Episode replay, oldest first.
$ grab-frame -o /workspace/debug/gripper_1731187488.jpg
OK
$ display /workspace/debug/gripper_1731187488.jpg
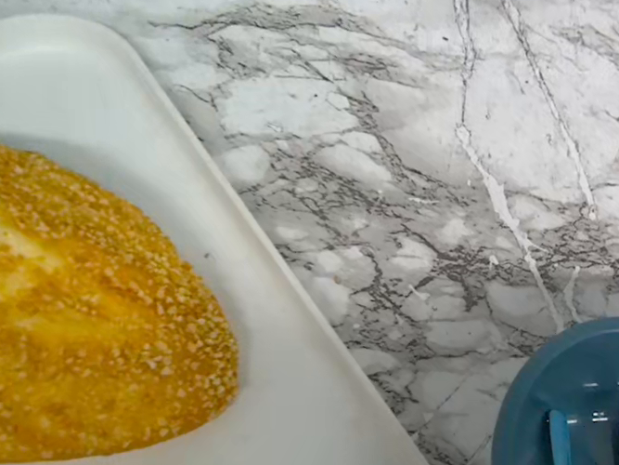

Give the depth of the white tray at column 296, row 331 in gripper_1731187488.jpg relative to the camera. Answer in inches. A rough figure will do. roughly 10 in
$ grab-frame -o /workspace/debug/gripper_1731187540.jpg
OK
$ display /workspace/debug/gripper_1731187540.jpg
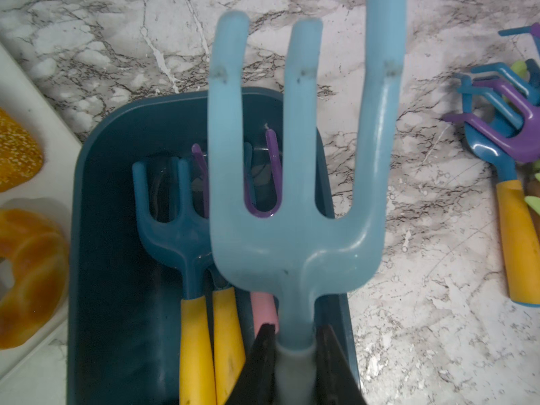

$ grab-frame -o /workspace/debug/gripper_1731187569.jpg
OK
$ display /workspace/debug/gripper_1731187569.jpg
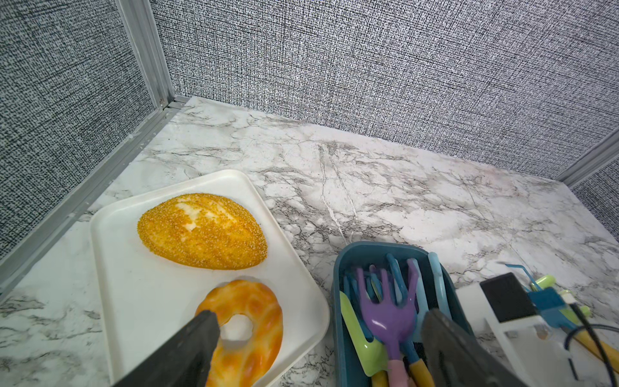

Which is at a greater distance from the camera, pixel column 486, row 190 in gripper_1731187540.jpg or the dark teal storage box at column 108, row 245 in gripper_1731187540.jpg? pixel column 486, row 190 in gripper_1731187540.jpg
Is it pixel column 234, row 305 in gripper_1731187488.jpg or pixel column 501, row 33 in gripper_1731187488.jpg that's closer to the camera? pixel column 234, row 305 in gripper_1731187488.jpg
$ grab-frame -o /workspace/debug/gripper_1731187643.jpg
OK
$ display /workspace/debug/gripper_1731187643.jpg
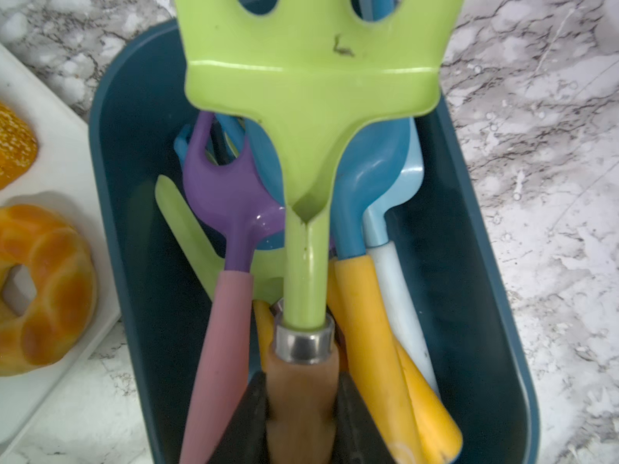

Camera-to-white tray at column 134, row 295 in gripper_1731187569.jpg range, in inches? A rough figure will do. roughly 10 in
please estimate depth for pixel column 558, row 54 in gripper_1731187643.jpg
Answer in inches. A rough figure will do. roughly 7 in
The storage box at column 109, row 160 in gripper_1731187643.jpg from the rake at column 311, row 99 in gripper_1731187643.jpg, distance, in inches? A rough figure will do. roughly 4 in
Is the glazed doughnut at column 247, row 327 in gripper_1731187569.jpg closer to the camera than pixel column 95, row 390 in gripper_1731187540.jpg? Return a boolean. false
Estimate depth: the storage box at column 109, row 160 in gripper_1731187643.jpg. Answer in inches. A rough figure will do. roughly 5 in
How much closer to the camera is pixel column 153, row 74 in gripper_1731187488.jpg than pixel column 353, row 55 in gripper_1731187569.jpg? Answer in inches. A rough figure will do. 7 in
